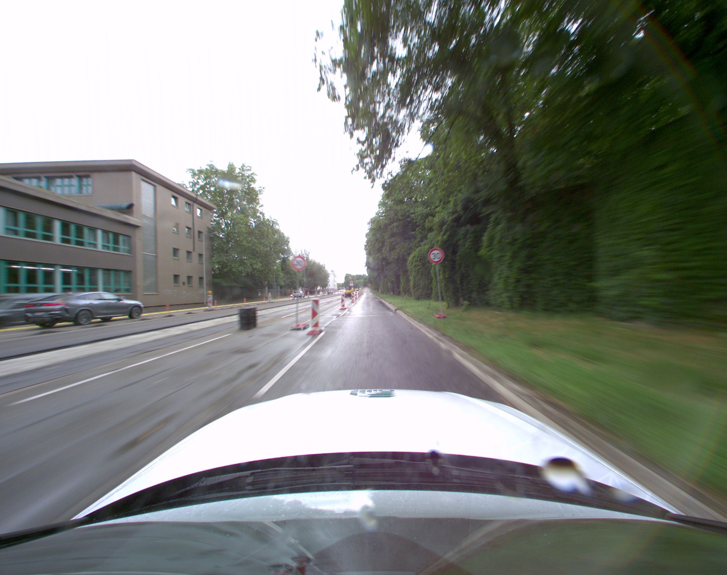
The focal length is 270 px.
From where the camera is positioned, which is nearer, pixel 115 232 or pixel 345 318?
pixel 345 318

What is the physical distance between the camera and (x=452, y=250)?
585 inches

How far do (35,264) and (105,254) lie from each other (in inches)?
238

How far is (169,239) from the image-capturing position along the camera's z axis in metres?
36.7

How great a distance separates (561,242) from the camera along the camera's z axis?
29.1 feet

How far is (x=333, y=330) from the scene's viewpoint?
34.4 ft

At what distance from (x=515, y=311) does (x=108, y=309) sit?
20.0 m

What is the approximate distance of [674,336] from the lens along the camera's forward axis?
14.7 feet

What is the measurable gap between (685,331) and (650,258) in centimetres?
151

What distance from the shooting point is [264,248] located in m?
55.1

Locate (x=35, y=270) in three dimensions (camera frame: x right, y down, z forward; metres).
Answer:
(-30.91, -1.41, 25.21)

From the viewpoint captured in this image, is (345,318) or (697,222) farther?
(345,318)

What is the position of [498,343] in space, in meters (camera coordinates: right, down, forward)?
(2.67, 1.18, 5.61)

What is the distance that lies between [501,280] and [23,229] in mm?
33970

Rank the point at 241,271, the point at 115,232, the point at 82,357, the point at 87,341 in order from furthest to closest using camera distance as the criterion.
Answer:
1. the point at 241,271
2. the point at 115,232
3. the point at 87,341
4. the point at 82,357

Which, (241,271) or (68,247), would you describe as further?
(241,271)

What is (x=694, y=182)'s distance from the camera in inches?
202

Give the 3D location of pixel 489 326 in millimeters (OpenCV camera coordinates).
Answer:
(3608, 1190, 8143)

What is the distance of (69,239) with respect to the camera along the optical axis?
24478 millimetres

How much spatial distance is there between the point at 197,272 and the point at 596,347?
4877cm

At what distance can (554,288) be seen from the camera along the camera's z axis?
906 centimetres

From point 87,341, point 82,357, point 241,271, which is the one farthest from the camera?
point 241,271

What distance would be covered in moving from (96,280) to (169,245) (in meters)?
8.51
